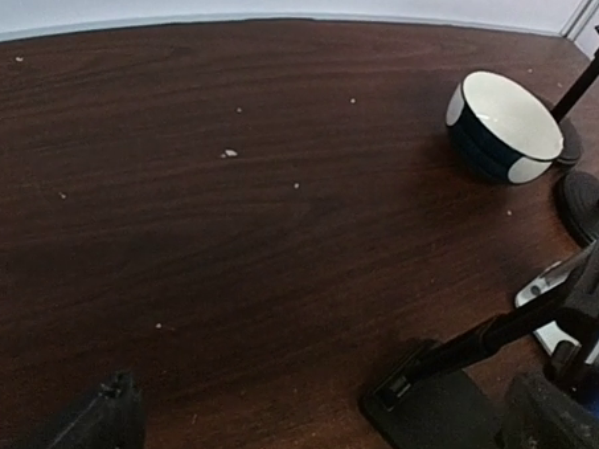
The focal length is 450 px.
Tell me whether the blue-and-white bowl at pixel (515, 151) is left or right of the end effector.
Right
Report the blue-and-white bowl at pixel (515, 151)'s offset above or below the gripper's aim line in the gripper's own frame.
Down by 3.7 centimetres
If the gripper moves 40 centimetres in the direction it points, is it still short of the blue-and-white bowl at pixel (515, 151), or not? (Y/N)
N
